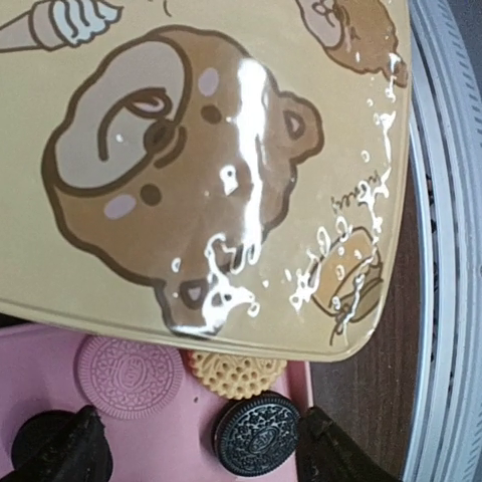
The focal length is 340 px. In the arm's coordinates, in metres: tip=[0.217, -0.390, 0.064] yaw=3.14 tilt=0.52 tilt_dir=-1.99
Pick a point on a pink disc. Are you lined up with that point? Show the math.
Pink disc: pixel (130, 379)
Going straight down, the gripper lands at: (176, 378)
Error right in the image: about -0.020 m
Error up in the image: about 0.000 m
Image right, in the arm's axes = (cos(yaw), sin(yaw)) = (cos(3.14), sin(3.14)) = (-1.000, 0.002)
Image up, in the arm's axes = (-sin(yaw), cos(yaw)) = (-0.002, -1.000)
Move = error right * image right + error up * image up = -0.020 * (-1.000, 0.002) + 0.000 * (-0.002, -1.000) = (0.020, 0.000) m
Goal = tip + move = (0.217, -0.390) + (0.020, 0.000) = (0.237, -0.390) m
Distance to move = sqrt(0.020^2 + 0.000^2) = 0.02000 m
Lined up (within 0.02 m)? 0.02000 >= 0.02, so no
